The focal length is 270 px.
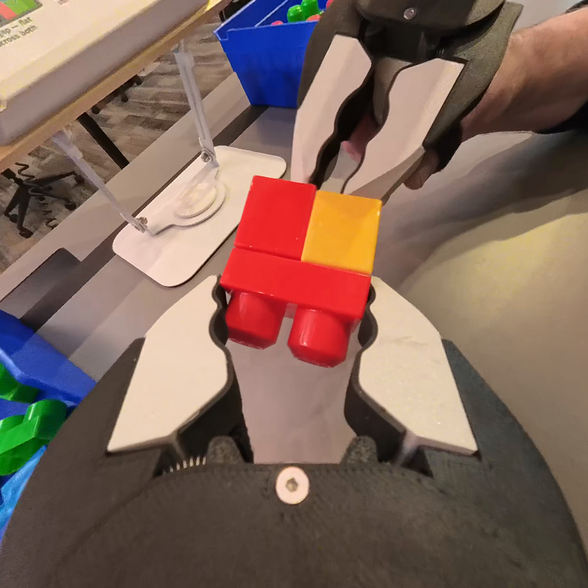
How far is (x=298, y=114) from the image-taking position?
0.145m

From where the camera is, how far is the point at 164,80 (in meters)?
3.140

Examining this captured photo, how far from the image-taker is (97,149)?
103.96 inches

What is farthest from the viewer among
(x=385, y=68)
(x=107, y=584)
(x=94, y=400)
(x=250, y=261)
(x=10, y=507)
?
(x=10, y=507)

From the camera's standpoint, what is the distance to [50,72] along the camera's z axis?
17.7 cm

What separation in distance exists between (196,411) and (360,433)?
4.4cm

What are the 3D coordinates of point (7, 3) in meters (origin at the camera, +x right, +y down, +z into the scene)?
(-0.194, -0.196, 0.186)

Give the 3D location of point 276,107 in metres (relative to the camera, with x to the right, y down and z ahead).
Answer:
(-0.029, -0.304, 0.446)

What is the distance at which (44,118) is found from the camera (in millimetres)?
191

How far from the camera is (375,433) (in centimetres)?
6.7

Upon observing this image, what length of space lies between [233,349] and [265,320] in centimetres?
13.6

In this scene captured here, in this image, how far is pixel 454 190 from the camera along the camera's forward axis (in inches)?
10.33

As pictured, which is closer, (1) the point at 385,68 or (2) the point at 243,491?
(2) the point at 243,491

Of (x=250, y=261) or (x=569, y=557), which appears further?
(x=250, y=261)

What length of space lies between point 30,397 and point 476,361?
0.400 m

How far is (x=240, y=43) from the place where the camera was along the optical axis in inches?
14.89

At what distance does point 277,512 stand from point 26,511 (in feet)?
0.152

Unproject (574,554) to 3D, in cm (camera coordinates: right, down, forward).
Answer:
(4.7, 4.3, 4.3)

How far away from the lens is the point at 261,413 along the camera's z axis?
20.3cm

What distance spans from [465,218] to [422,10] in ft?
0.532

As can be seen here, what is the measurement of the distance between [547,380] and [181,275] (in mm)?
324

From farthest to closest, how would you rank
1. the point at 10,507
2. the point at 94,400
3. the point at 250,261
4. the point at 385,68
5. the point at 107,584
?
the point at 10,507, the point at 385,68, the point at 250,261, the point at 94,400, the point at 107,584

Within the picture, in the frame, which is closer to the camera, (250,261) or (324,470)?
(324,470)
